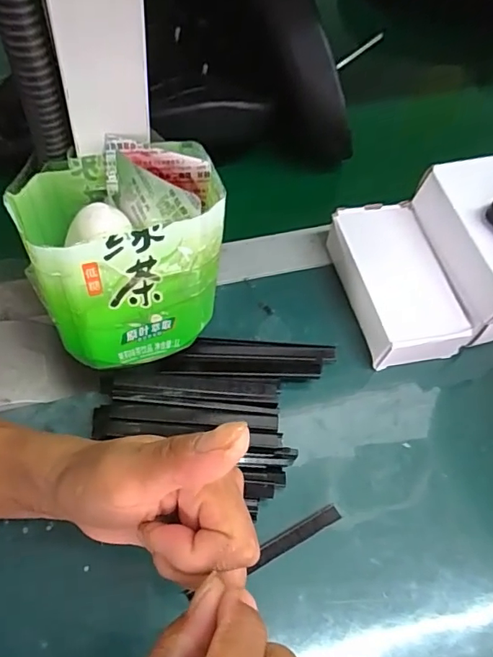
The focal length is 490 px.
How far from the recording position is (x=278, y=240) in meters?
0.446

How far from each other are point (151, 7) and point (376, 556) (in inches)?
20.98

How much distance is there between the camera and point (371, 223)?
1.424 feet

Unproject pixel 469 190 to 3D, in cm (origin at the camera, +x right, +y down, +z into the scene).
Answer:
(15.3, -8.4, 40.5)

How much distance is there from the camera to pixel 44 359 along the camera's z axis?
352 mm

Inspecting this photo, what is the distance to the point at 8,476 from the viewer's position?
0.219 m

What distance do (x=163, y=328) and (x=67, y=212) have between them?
0.089 metres

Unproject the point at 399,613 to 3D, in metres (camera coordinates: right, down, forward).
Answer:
(0.091, 0.176, 0.274)

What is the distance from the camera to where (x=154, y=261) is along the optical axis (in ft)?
0.852

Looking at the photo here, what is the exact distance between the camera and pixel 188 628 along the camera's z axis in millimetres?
148

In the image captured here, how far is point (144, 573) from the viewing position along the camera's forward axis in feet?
0.850

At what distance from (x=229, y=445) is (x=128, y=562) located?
168 millimetres

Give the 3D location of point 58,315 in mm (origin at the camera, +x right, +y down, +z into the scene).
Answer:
(-106, -2, 269)

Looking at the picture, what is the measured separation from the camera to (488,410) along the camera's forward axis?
0.365 m

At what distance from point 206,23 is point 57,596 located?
0.536 meters

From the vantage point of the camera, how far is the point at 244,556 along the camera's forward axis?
0.164 metres

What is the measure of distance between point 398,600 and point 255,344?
0.198m
